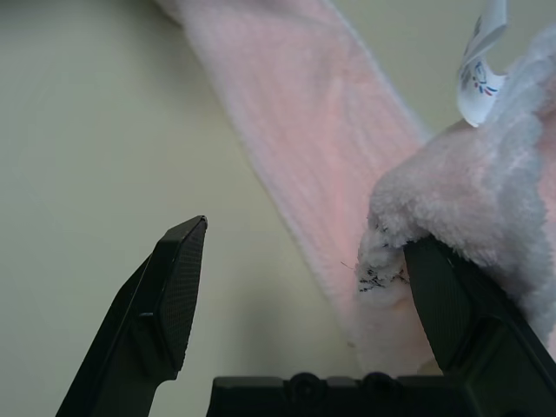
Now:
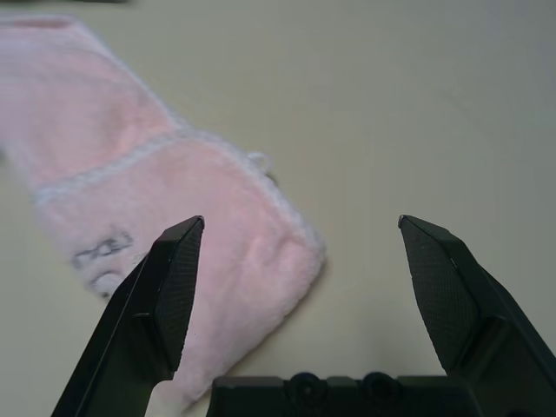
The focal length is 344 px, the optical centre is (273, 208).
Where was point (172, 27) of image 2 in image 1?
out of view
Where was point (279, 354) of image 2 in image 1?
hidden
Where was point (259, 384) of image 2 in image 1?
on the gripper
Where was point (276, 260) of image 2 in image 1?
hidden
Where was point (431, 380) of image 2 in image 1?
on the gripper
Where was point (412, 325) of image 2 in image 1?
out of view
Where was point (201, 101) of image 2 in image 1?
[409, 54]
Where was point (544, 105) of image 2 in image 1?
out of view
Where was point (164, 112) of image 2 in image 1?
[372, 65]
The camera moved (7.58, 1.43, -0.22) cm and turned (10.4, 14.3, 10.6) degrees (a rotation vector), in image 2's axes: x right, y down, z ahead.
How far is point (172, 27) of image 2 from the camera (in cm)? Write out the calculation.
Match in image 1: out of view, so can't triangulate
Depth by eye ~ 32.1 cm
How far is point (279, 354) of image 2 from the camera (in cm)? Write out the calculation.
Match in image 1: hidden, so can't triangulate
Depth by eye ~ 19.8 cm
